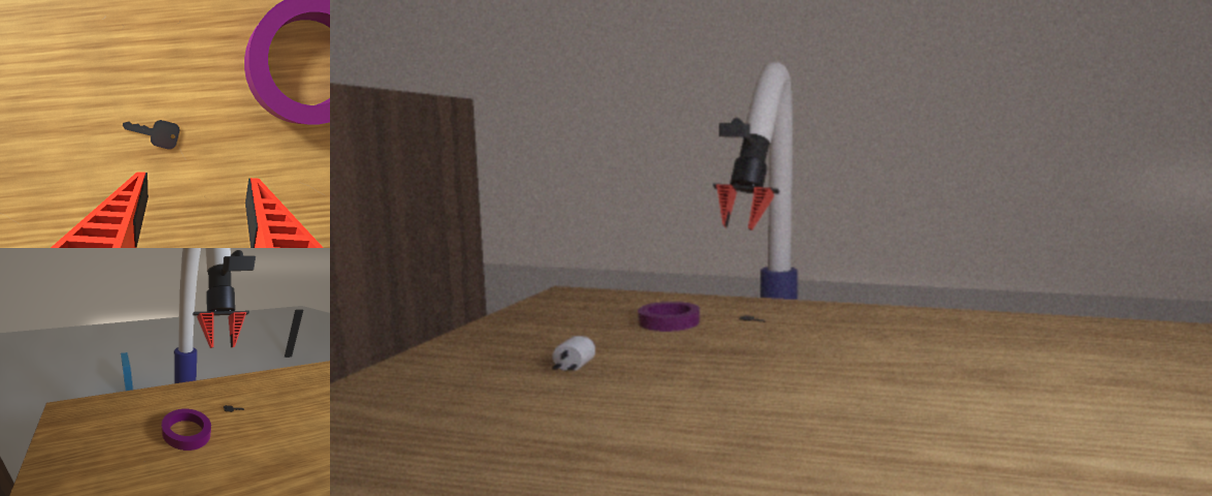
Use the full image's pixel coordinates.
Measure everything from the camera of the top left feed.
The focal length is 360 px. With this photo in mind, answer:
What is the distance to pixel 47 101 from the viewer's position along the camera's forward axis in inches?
12.91

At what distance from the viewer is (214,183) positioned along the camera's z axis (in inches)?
12.54

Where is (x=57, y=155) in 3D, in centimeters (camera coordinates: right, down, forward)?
(-9.5, 2.8, 32.8)

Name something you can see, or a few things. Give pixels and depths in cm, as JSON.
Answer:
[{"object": "key", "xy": [157, 133], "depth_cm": 31.9}]

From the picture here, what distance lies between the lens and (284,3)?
289mm

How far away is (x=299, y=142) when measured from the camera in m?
0.31

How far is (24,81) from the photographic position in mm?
329

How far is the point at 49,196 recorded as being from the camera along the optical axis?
329mm

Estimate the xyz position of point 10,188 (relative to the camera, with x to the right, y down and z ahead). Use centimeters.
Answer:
(-13.8, 5.8, 33.1)

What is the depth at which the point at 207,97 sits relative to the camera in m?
0.32

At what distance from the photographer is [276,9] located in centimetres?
29.0
